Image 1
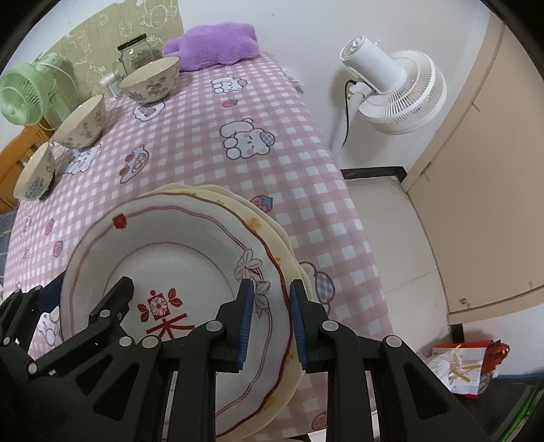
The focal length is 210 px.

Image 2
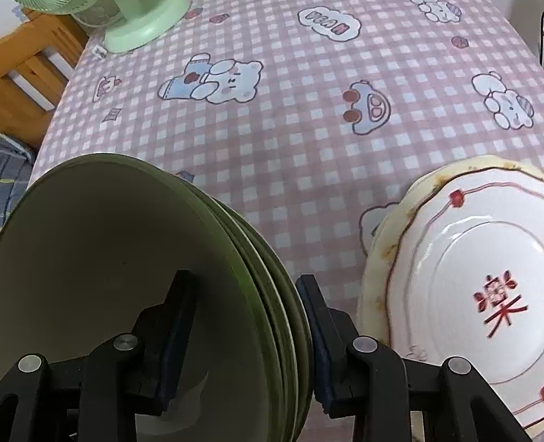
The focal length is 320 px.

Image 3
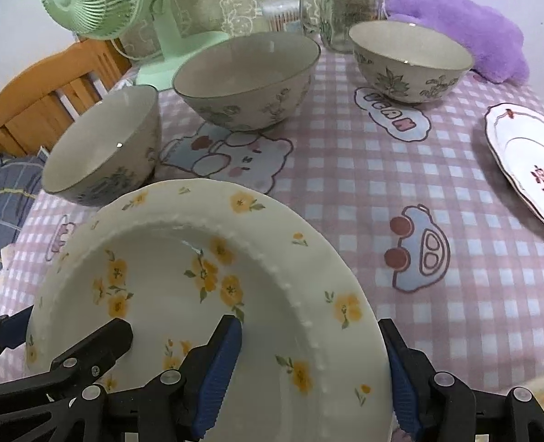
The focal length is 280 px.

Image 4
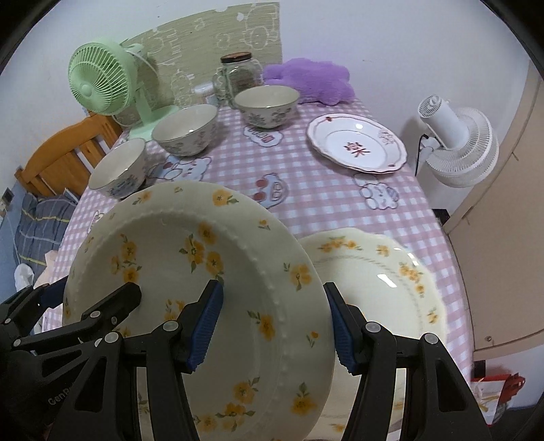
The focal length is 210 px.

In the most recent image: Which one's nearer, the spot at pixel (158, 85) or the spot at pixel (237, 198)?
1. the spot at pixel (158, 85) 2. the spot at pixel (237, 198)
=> 2
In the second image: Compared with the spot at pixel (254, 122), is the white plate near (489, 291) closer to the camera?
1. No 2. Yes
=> 2
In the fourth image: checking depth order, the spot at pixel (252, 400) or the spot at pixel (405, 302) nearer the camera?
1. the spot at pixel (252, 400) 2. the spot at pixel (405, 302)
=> 1
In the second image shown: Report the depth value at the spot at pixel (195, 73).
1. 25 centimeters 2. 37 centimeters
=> 2
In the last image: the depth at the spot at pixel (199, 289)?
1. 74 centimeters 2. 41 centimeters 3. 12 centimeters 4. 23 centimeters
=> 3
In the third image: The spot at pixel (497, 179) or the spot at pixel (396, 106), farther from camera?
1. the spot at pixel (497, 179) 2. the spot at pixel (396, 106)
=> 2
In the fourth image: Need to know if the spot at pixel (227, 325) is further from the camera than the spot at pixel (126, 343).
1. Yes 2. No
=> 1
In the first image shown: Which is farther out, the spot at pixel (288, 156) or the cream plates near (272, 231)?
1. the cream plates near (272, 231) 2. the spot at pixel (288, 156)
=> 2
